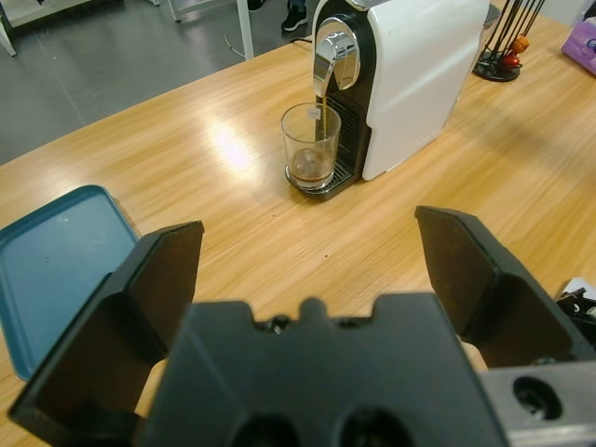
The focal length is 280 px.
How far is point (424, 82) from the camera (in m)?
0.33
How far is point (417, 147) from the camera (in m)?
0.44
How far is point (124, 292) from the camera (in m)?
0.07
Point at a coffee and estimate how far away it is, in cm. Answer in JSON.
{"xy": [311, 169], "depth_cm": 35.2}
